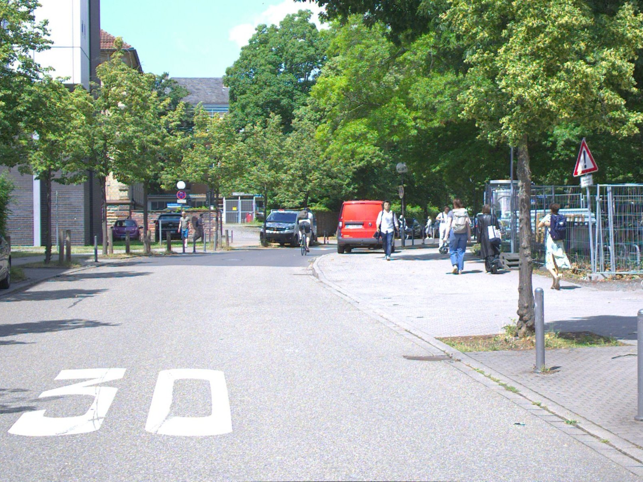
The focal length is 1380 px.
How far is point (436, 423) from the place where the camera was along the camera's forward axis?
10.2 m

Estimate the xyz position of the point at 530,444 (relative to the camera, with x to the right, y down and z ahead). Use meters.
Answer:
(1.42, 1.37, 9.32)

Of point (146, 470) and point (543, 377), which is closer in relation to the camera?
point (146, 470)

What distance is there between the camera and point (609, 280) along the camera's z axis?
28451 millimetres

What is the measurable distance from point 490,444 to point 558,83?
5.96 metres

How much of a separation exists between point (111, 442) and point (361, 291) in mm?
17518

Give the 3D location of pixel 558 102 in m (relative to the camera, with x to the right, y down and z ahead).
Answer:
(2.45, -1.42, 14.19)

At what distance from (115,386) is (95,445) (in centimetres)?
319

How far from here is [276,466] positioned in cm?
834

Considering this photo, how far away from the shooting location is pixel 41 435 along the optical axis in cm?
935

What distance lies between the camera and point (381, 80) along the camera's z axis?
58.3m

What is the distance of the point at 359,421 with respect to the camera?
1011cm

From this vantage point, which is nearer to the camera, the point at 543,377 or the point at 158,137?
the point at 543,377

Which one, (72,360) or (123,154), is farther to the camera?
(123,154)

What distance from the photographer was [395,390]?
1199 cm

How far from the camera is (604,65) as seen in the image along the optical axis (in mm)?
14635

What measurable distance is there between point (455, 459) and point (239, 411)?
244 cm

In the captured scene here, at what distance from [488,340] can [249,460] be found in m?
8.33

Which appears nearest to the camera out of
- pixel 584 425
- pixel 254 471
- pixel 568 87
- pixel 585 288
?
pixel 254 471

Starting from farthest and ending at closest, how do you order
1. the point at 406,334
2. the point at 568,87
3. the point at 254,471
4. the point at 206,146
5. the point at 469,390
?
the point at 206,146 → the point at 406,334 → the point at 568,87 → the point at 469,390 → the point at 254,471

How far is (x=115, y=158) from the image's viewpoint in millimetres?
47110

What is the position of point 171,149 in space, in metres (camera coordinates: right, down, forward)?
(-5.16, -3.13, 47.48)

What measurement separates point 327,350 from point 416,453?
658 centimetres
